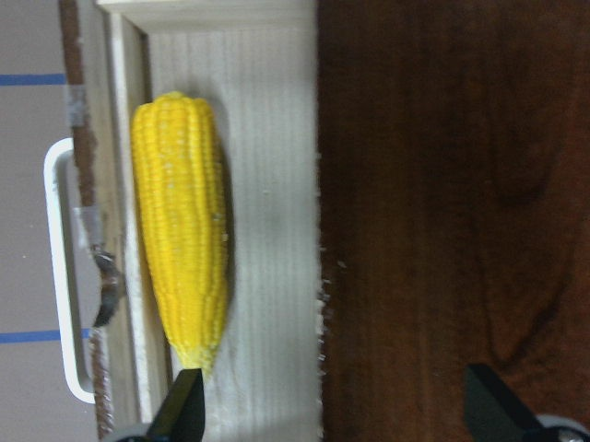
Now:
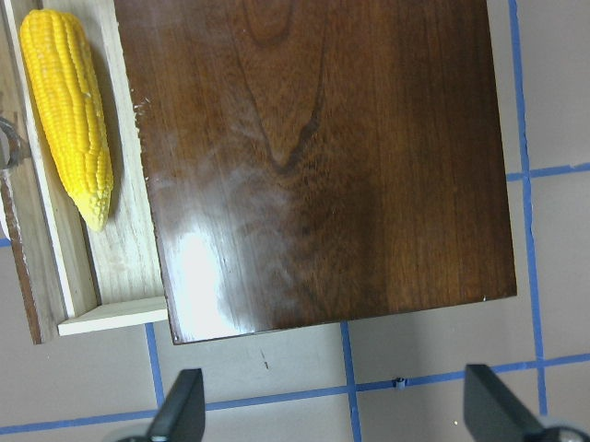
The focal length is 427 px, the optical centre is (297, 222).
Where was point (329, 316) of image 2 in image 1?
out of view
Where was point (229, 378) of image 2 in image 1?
out of view
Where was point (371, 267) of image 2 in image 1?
out of view
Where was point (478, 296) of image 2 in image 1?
out of view
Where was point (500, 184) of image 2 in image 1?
out of view
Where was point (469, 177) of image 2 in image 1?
out of view
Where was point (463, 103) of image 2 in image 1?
out of view
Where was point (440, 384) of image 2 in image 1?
out of view
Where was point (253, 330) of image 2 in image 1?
out of view
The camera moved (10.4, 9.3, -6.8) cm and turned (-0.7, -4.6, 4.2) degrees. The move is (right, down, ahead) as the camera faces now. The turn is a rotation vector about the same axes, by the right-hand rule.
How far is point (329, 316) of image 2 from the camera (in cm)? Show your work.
Match in image 1: out of view, so can't triangulate
Estimated depth ≈ 31.3 cm
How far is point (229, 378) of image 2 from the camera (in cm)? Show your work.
Match in image 1: out of view, so can't triangulate
Estimated depth ≈ 53.6 cm
